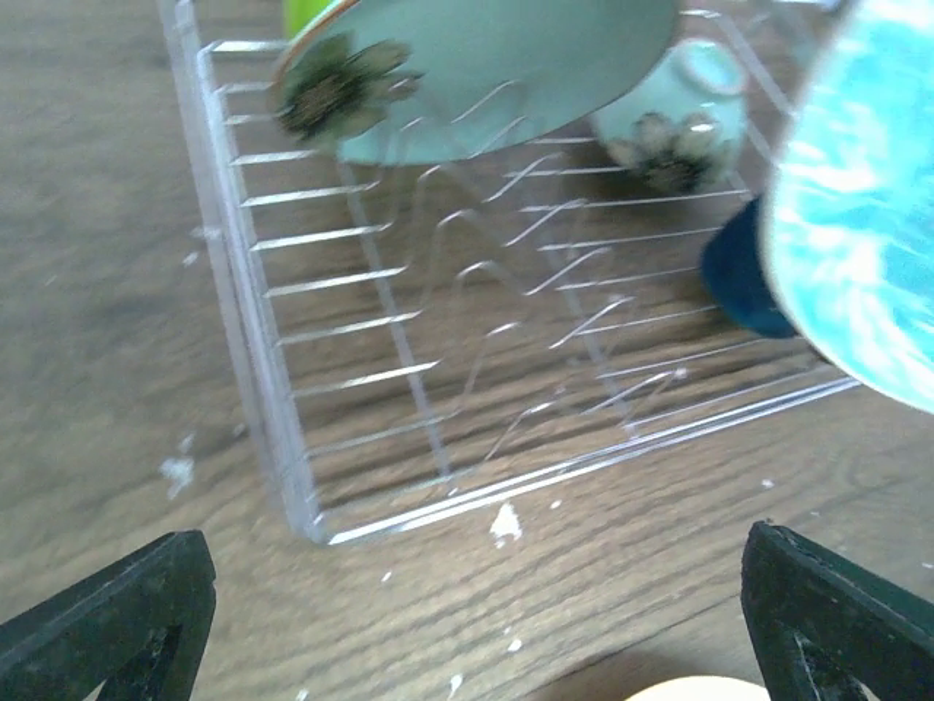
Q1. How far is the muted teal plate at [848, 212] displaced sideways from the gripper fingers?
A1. Estimate: 78mm to the right.

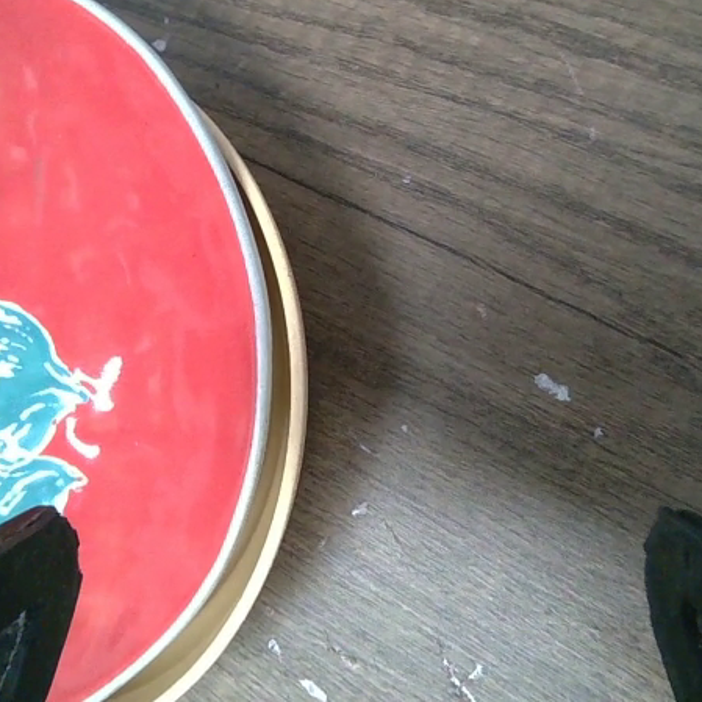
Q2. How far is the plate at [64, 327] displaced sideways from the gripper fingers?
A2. Estimate: 85mm to the left.

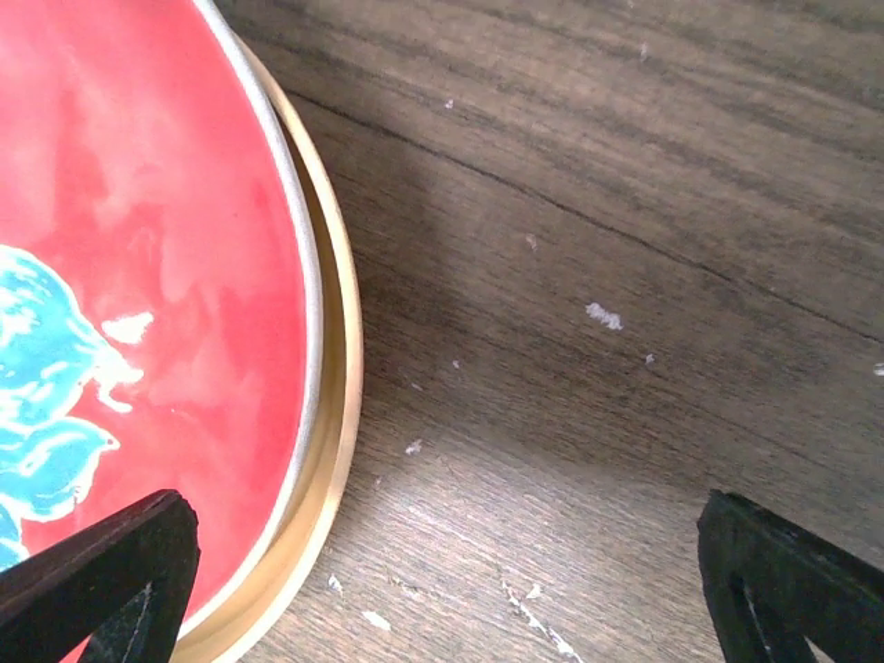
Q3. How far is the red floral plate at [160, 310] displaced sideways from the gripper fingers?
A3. Estimate: 73mm to the left.

